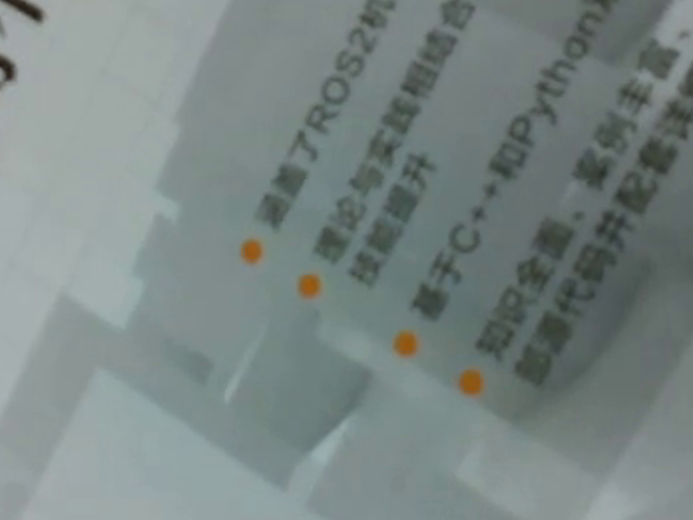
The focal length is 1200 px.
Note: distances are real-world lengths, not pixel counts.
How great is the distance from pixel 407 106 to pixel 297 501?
0.148 feet

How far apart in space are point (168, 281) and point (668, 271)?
56mm

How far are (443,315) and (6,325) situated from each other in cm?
5.5

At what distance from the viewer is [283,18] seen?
0.454 feet

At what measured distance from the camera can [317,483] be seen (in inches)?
5.22

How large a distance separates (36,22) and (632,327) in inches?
3.13

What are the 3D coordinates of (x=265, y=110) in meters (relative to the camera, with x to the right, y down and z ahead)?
(-0.009, -0.017, 0.138)

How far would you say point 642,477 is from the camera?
0.403 feet

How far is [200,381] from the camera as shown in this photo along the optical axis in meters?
0.138

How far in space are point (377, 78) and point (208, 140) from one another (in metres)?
0.021

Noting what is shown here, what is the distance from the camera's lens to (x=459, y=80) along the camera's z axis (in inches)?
5.17

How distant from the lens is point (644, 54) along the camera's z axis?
0.126 metres

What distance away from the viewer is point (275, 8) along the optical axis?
0.456 ft

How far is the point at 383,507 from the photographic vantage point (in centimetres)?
13.0

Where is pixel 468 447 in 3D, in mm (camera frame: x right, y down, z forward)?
(13, 20, 128)

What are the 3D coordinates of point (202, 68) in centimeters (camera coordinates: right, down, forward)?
(-1.7, -2.2, 14.1)

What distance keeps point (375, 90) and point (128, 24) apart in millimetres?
32

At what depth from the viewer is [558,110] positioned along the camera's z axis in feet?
0.420
